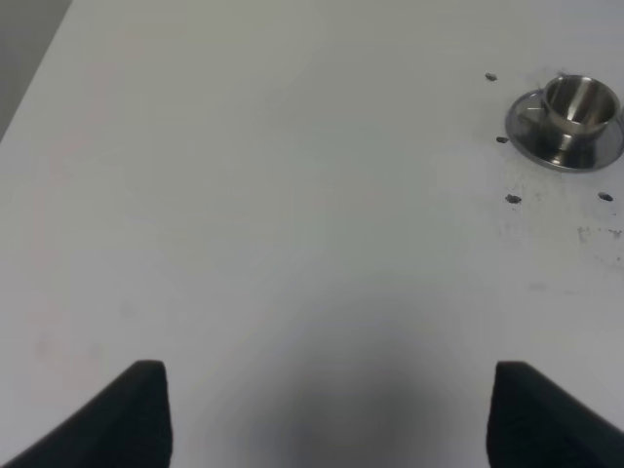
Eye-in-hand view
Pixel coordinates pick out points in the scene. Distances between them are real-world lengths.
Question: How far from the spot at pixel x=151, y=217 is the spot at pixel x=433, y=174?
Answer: 22.3 cm

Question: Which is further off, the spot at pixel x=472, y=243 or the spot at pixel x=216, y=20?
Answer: the spot at pixel x=216, y=20

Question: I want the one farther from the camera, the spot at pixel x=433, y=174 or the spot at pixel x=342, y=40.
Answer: the spot at pixel x=342, y=40

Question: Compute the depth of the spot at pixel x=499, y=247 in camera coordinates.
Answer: 43.7 cm

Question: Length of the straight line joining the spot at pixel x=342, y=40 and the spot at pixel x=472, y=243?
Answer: 24.8 cm

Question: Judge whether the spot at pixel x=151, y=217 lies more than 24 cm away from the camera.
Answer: yes

